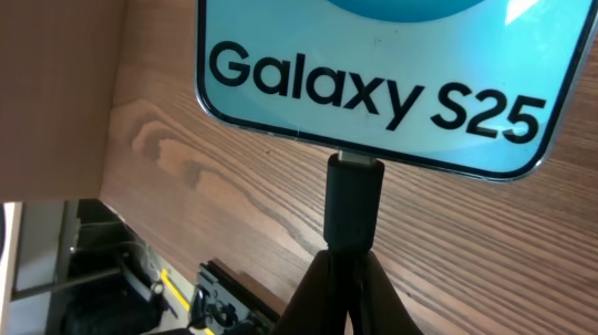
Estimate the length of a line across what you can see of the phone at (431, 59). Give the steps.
Real size ≈ 6.7 cm
Opposite edges: (197, 59), (584, 59)
Size in pixels = 584 - 197 = 387 px
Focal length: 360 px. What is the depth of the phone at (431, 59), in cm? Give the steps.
Distance = focal length * real size / size in pixels = 360 * 6.7 / 387 = 6.2 cm
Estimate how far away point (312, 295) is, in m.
0.067
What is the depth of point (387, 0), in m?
0.060
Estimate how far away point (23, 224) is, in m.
2.430
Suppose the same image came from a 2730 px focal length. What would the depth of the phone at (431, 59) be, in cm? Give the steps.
Distance = focal length * real size / size in pixels = 2730 * 6.7 / 387 = 47.3 cm
